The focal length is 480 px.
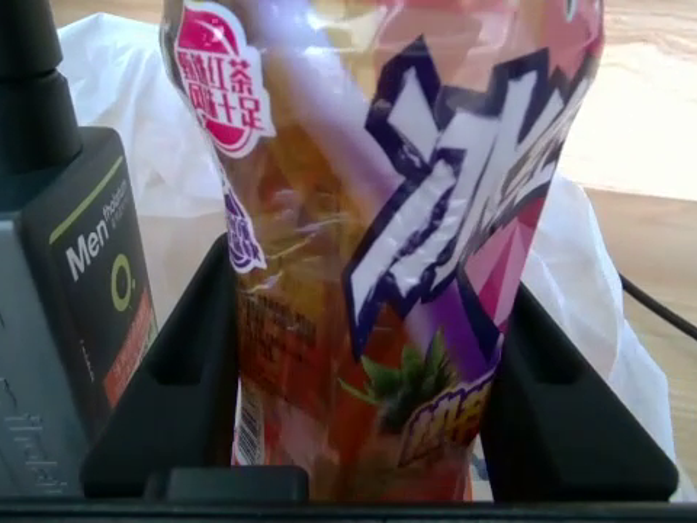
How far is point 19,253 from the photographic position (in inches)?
3.38

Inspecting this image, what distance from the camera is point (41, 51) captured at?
0.09m

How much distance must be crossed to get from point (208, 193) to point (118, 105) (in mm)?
56

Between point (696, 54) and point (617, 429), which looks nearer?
point (617, 429)

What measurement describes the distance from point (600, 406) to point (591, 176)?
0.32m

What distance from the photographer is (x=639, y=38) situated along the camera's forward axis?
306mm

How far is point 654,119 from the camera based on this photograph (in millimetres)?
329

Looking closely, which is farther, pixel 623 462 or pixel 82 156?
pixel 82 156

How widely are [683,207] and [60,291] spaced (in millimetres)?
363

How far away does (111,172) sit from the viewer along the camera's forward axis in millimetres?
120

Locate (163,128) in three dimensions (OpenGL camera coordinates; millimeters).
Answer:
(-80, 57, -199)

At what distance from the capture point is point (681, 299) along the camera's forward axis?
23.3 cm

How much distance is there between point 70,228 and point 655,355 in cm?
21.6

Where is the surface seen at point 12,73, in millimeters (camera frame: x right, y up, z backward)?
(-67, 38, -89)

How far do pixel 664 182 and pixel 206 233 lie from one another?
31.7 cm

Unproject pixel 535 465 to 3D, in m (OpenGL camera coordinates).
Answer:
(0.028, -0.031, -0.074)

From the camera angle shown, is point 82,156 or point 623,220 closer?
point 82,156

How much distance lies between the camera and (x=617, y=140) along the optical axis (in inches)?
13.37

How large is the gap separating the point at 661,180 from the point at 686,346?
186 millimetres

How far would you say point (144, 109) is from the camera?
18.9 cm

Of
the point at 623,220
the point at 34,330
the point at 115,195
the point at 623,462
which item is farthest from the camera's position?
the point at 623,220

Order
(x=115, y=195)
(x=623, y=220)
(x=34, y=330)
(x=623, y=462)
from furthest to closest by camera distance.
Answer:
(x=623, y=220), (x=115, y=195), (x=34, y=330), (x=623, y=462)

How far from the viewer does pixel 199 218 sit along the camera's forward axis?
227 mm
